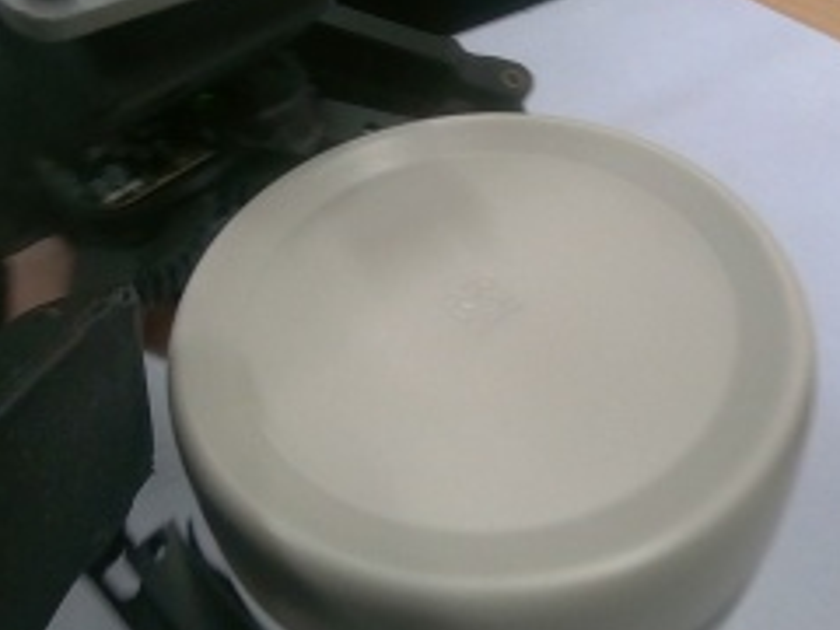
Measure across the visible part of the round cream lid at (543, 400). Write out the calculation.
Physical span ≈ 6.5 cm
Edge pixels: (173, 400), (813, 400)
Span in pixels = 813 − 173 = 640 px
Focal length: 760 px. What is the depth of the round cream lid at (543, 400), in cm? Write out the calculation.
Distance = focal length × physical span / span in pixels = 760 × 6.5 / 640 = 7.7 cm
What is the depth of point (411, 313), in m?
0.085
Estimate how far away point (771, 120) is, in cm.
41.7
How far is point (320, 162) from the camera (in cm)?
10.0
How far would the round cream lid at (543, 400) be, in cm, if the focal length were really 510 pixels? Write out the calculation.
Distance = focal length × physical span / span in pixels = 510 × 6.5 / 640 = 5.2 cm
